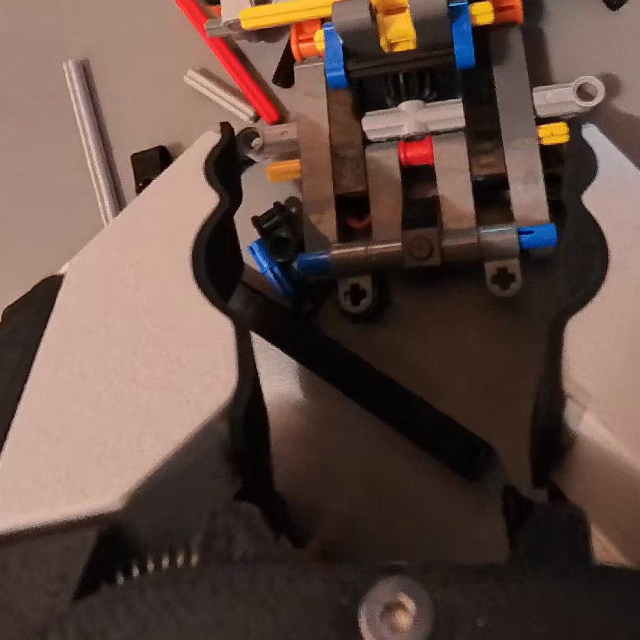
Question: Estimate the distance that separates the spot at 91,629 and the spot at 52,359. Give it in centimeters. Tell me briefly.
Answer: Roughly 3.6 cm in a straight line.

Question: what is the distance from camera to the spot at 60,43 minus the distance to the spot at 614,335
Give it in centimeters. Tell me briefly.
Answer: That's about 9.9 cm.

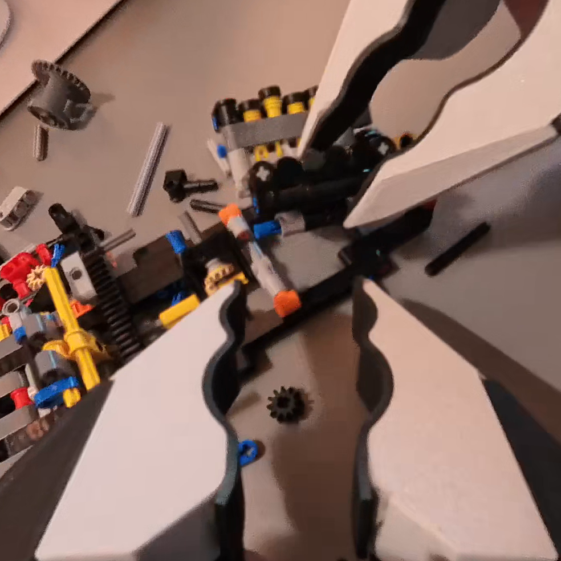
Question: Estimate the distance that separates the spot at 305,40 and the spot at 382,187. Give it in centimeters. Tell me briefly.
Answer: Roughly 16.0 cm in a straight line.

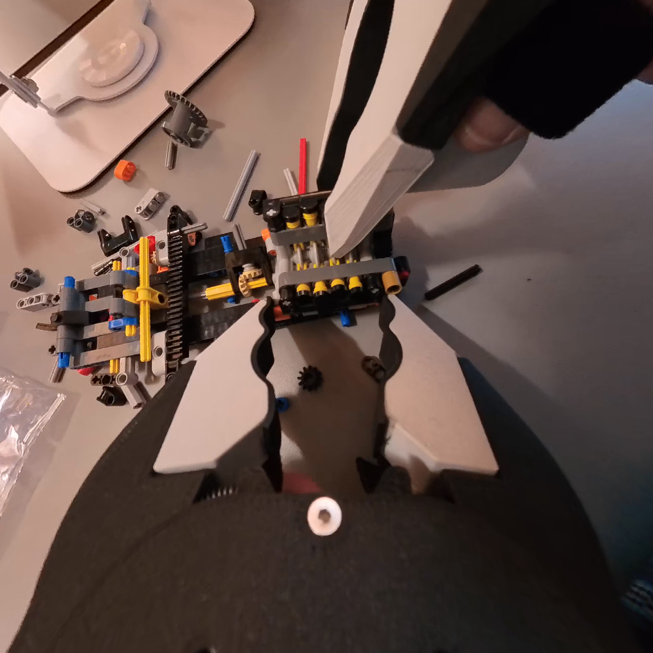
Question: Estimate the distance that separates the spot at 174,433 and the spot at 649,399. Give it in centimeters. Tell me briefly.
Answer: Roughly 18.5 cm in a straight line.

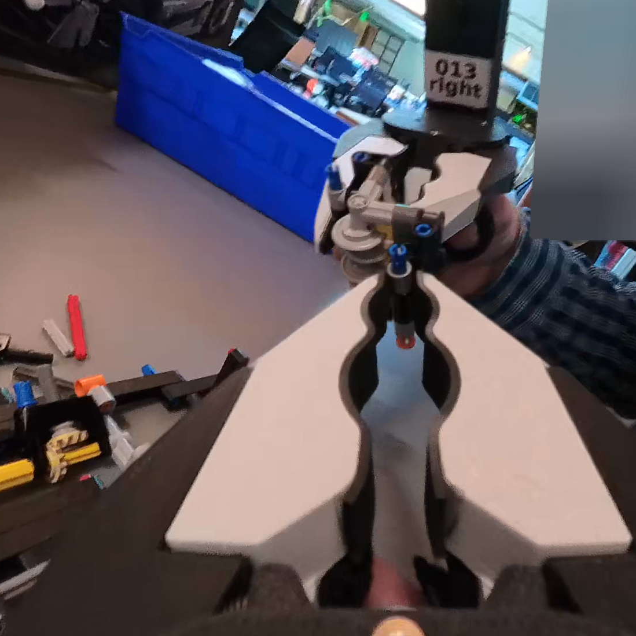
Question: Estimate the distance that separates the spot at 204,565 and the spot at 234,562. Give it in centimeters. Tell me briefly.
Answer: Roughly 0.4 cm in a straight line.

